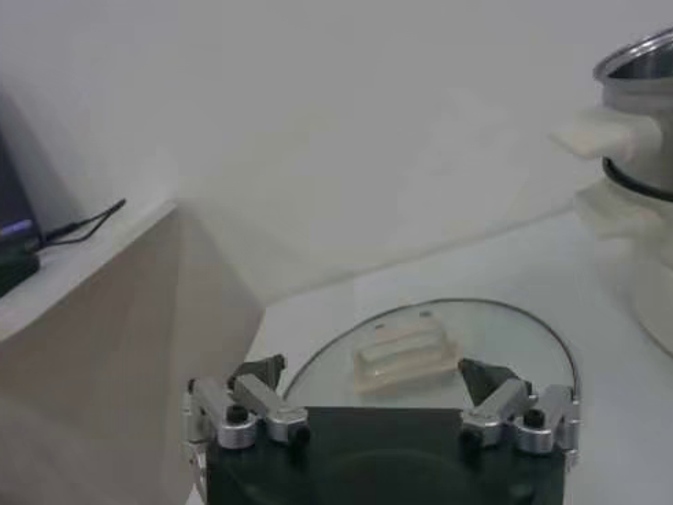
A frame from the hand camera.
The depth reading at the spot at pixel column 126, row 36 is 585 mm.
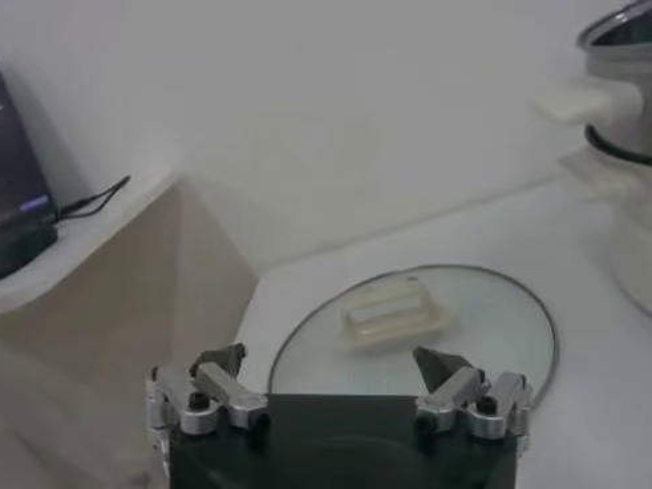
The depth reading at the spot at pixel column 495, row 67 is 568 mm.
